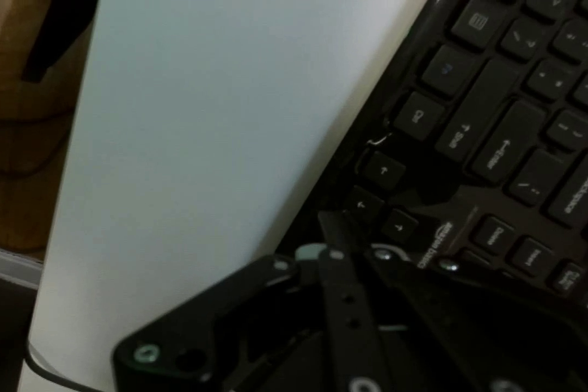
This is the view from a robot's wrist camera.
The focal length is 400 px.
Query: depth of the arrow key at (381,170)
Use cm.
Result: 19 cm.
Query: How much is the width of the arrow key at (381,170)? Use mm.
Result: 17 mm.
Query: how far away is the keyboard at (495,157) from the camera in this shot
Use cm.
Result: 18 cm.
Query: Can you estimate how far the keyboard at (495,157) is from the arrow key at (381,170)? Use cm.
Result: 5 cm.
